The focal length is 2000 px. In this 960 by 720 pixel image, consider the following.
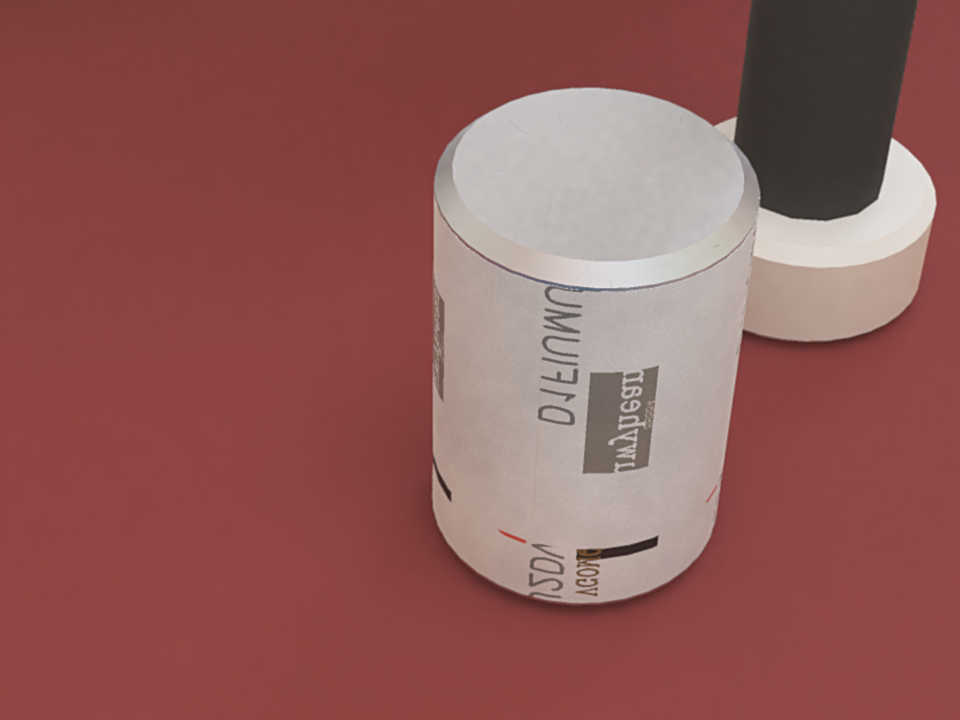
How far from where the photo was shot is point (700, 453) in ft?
1.56

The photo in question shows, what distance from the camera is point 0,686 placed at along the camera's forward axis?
0.48 metres

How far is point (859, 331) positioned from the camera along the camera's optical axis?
57.3 centimetres

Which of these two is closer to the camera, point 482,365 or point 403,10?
point 482,365

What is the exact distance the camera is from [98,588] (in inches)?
19.72

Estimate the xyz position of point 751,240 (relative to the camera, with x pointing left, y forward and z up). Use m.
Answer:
(-0.061, 0.447, 0.027)

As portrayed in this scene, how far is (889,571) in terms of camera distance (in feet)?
1.68

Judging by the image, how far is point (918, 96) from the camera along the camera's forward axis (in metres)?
0.67

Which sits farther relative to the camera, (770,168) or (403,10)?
(403,10)

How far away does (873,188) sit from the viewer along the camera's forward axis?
1.852 ft

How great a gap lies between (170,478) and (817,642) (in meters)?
0.17

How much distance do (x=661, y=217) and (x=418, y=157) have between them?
0.698 ft

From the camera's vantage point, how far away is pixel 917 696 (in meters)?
0.48

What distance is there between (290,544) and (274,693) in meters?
0.05

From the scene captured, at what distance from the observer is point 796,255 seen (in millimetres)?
554

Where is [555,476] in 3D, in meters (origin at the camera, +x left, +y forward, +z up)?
(-0.018, 0.466, -0.027)

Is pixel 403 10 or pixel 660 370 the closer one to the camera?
pixel 660 370

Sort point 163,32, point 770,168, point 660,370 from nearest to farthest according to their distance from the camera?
1. point 660,370
2. point 770,168
3. point 163,32

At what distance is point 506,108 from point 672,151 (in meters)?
0.04

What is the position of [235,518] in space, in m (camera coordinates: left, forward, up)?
(0.064, 0.520, -0.041)

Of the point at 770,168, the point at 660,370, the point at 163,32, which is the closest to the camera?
the point at 660,370

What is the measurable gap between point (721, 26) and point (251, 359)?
0.767 feet

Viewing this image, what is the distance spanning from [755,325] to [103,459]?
0.613 ft
